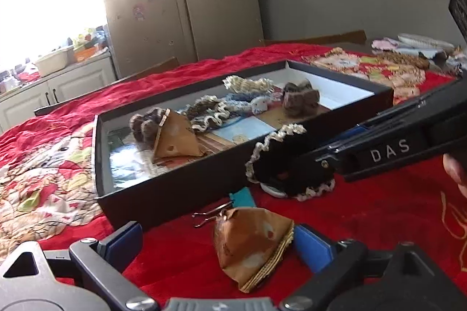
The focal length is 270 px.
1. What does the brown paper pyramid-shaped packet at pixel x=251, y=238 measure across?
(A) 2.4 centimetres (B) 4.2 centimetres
B
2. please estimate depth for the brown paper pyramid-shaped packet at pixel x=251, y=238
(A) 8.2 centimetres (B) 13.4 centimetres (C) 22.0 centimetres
B
